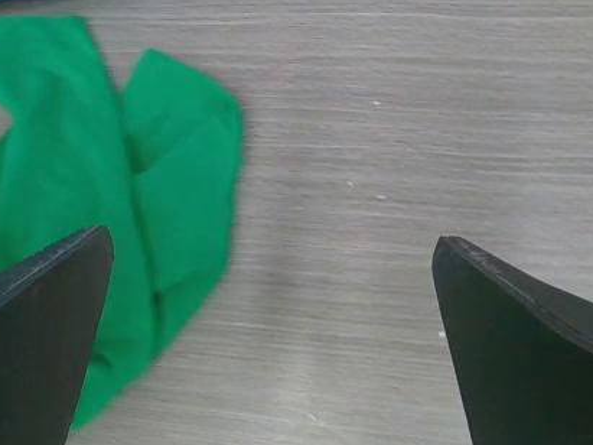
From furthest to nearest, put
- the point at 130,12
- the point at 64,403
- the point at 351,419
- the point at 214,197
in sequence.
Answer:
the point at 130,12 > the point at 214,197 > the point at 351,419 > the point at 64,403

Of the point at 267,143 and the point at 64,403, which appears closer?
the point at 64,403

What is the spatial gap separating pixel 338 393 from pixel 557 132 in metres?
0.211

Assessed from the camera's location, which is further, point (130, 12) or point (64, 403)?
point (130, 12)

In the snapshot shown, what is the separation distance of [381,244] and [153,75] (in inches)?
7.82

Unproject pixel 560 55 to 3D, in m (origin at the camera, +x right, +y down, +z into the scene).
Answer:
(0.172, -0.108, 0.364)

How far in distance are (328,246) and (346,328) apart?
5.2 cm

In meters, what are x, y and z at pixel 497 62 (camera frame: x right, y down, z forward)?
(0.132, -0.105, 0.368)

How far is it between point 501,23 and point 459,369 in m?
0.309

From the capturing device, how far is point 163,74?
39.3 cm

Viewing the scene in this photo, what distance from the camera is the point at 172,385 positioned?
359 mm

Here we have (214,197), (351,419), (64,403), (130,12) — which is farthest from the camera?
(130,12)

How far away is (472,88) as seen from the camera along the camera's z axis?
367 millimetres

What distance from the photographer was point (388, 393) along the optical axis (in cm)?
34.2

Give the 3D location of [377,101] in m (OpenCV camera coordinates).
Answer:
(0.054, -0.080, 0.374)

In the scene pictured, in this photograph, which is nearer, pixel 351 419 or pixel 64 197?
pixel 351 419

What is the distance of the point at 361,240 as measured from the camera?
0.360m

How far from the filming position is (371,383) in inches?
13.57

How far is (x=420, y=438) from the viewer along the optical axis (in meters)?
0.336

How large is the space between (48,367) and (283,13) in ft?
1.101

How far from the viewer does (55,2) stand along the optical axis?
1.379 ft

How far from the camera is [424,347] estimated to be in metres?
0.344

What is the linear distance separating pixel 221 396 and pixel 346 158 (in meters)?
0.169
